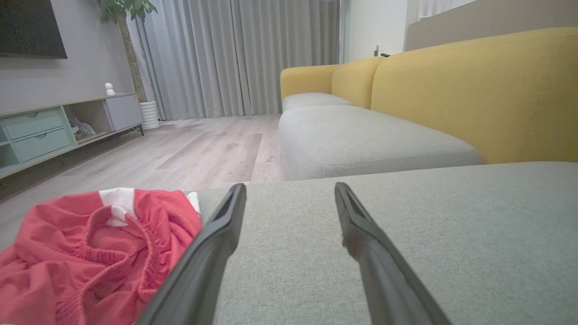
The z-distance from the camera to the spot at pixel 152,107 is 287.8 centimeters.
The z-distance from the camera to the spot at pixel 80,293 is 15.0 centimeters.
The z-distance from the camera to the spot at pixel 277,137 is 220.0 centimeters.
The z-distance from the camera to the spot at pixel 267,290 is 21.4 centimeters.
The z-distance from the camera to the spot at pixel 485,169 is 46.4 centimeters.
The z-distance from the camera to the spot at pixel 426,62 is 100.4 centimeters.
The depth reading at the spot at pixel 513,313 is 18.0 centimeters.
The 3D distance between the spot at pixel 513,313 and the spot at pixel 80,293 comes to 35.0 centimeters.
